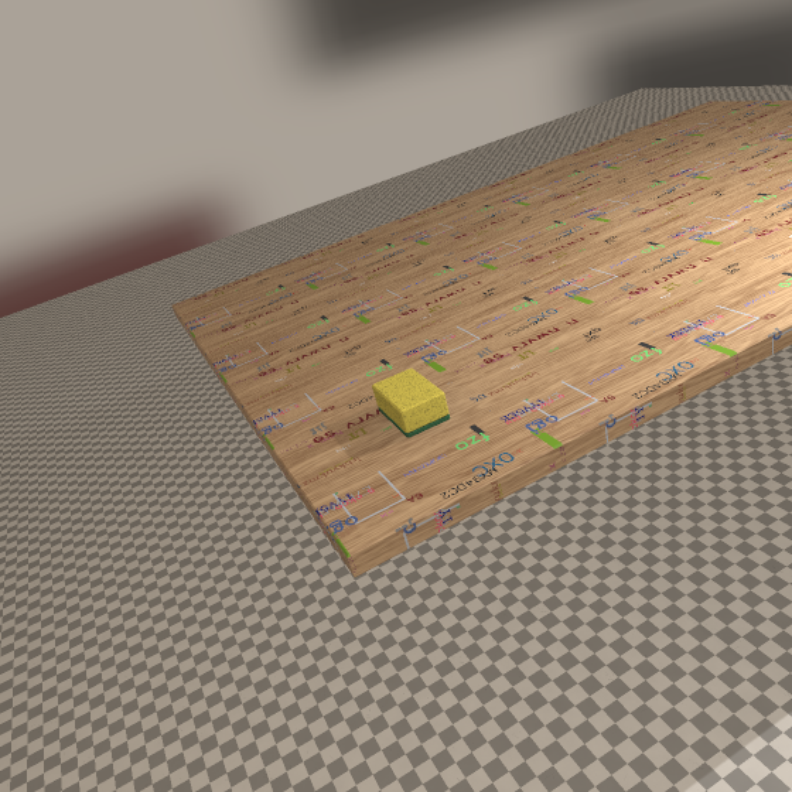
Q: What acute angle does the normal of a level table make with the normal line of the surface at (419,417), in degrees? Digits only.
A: 90
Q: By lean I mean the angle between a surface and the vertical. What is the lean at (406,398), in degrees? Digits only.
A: 90
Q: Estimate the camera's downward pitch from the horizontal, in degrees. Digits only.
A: 28
